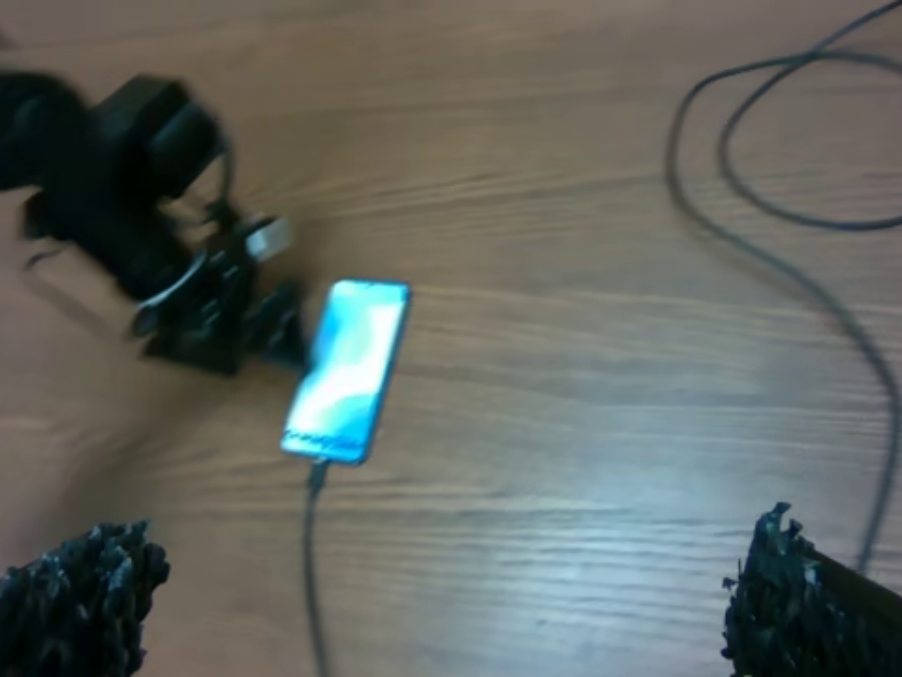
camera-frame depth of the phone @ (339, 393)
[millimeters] Somewhere near 502 mm.
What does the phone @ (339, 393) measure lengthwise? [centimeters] Roughly 16 cm.
